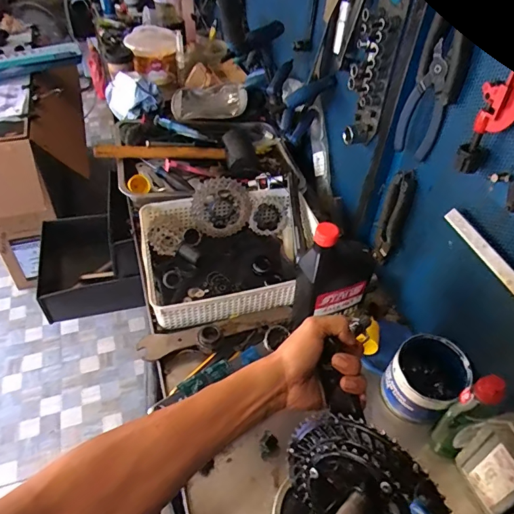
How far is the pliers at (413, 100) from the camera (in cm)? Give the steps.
Edges: (440, 38), (403, 150)
Actual size across the line of sight ≈ 16.1 cm
Apparent size = sqrt((440 - 403)^2 + (150 - 38)^2) = 118 px
Focal length ≈ 420 px
Distance = focal length * actual size / apparent size = 420 * 16.1 / 118 = 57.3 cm
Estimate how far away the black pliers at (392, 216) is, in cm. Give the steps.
Edges: (407, 171), (380, 263)
Actual size across the line of sight ≈ 16.1 cm
Apparent size = sqrt((407 - 380)^2 + (263 - 171)^2) = 96 px
Distance = focal length * actual size / apparent size = 420 * 16.1 / 96 = 70.4 cm
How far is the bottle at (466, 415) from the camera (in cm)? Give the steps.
Edges: (499, 376), (435, 452)
Actual size across the line of sight ≈ 13.1 cm
Apparent size = sqrt((499 - 435)^2 + (452 - 376)^2) = 99 px
Distance = focal length * actual size / apparent size = 420 * 13.1 / 99 = 55.6 cm
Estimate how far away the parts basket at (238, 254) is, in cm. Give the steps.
Edges: (141, 241), (312, 217)
Actual size across the line of sight ≈ 32.3 cm
Apparent size = sqrt((312 - 141)^2 + (241 - 217)^2) = 173 px
Distance = focal length * actual size / apparent size = 420 * 32.3 / 173 = 78.4 cm
